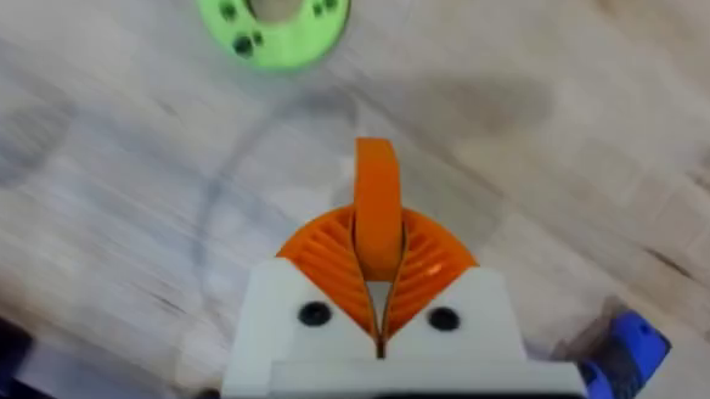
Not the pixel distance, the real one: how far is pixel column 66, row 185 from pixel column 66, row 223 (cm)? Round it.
Roughly 3 centimetres
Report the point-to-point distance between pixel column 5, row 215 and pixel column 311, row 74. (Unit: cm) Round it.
Roughly 23 centimetres
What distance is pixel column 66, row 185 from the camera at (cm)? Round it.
Roughly 31 centimetres
